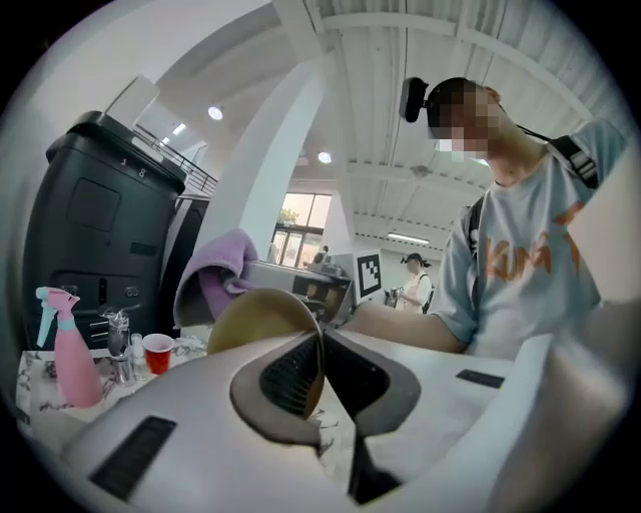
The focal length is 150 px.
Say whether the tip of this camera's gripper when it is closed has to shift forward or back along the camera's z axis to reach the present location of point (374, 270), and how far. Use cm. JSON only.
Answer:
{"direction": "forward", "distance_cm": 9.0}

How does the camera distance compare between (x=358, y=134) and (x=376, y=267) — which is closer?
(x=376, y=267)

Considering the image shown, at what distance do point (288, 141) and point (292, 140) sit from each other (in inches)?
1.58

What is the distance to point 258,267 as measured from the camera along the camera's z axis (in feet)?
0.475

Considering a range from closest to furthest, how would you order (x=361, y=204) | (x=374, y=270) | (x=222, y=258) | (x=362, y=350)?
(x=362, y=350) < (x=222, y=258) < (x=374, y=270) < (x=361, y=204)

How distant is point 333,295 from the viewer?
0.179 meters

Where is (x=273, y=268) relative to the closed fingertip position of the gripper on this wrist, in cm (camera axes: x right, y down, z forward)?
(-5.5, -4.3, 3.9)

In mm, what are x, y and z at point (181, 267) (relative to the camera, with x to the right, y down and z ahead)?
(-733, 47, 640)

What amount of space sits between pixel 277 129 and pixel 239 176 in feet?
0.869

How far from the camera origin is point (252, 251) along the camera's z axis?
0.149 meters

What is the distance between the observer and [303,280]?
159mm

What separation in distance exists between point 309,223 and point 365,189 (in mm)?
2877

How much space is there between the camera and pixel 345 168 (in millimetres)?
2109

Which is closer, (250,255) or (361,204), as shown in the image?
(250,255)

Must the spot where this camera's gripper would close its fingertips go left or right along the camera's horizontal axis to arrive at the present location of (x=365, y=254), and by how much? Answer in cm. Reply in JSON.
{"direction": "right", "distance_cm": 5.0}

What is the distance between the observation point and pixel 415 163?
5.835 feet

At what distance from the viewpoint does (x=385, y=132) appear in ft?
4.881

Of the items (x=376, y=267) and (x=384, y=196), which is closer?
(x=376, y=267)

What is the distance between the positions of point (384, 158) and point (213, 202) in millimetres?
2311

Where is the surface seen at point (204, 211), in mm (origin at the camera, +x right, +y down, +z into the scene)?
(-619, -249, 683)

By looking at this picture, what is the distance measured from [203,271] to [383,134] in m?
2.300

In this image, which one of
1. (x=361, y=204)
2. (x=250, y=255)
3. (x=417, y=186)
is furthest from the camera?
(x=361, y=204)

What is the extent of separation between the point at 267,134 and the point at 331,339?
77.2cm

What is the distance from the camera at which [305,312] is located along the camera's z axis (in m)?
0.111

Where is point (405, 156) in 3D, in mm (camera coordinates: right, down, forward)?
(1195, -1427, 1737)

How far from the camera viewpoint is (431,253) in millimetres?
4025

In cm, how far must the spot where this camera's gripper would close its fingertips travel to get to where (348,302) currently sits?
6.8
